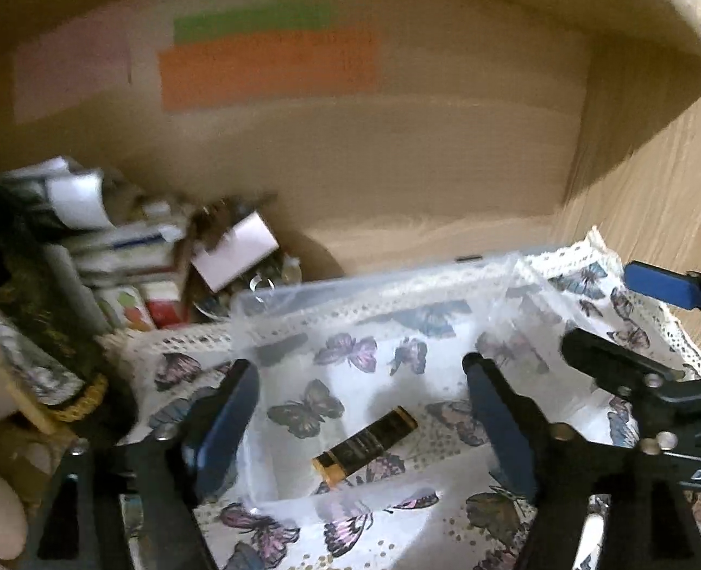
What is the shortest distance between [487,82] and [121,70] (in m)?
0.38

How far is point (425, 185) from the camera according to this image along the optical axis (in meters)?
0.37

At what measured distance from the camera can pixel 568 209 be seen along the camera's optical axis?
428mm

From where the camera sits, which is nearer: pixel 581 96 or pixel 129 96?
pixel 129 96

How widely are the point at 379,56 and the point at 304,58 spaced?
0.07 metres

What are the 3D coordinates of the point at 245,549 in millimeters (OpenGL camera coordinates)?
(-69, -168, -155)

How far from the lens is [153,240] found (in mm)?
211

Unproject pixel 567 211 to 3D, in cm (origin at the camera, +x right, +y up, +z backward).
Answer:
(33.7, 11.3, -43.1)

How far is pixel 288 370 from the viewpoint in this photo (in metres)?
0.28

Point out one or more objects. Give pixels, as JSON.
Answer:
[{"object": "clear divided tray", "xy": [375, 288]}]

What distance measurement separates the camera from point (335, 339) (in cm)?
30.7

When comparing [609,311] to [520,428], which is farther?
[609,311]

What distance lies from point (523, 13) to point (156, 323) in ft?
1.63

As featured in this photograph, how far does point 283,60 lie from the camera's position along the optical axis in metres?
0.25

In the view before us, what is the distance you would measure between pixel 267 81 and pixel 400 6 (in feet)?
0.49

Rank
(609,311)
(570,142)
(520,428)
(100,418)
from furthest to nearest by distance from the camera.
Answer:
(570,142) > (609,311) > (100,418) > (520,428)

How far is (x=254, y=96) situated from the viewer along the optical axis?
10.29 inches

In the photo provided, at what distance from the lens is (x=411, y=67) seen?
0.28 meters
